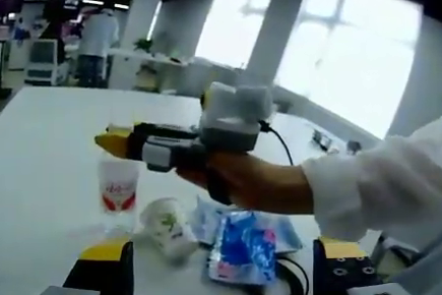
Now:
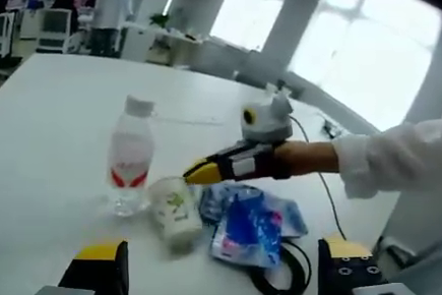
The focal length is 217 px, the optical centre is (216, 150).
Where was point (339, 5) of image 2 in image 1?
[319, 13]
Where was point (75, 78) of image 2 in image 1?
[65, 112]
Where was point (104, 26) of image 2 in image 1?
[90, 53]
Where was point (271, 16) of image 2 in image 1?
[253, 32]
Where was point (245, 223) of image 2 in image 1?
[239, 244]
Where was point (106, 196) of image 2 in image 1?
[101, 224]
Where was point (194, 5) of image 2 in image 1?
[177, 27]
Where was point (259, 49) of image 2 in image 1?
[244, 66]
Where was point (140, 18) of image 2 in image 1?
[125, 44]
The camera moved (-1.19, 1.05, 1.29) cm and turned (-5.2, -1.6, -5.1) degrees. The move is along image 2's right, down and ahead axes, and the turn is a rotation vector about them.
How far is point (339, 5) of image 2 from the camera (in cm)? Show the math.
Same point in image 1: (319, 13)
Lens distortion: too large to triangulate
Estimated depth ≈ 212.7 cm
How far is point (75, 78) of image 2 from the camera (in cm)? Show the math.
Same point in image 1: (65, 112)
Lens distortion: too large to triangulate
Estimated depth ≈ 59.8 cm
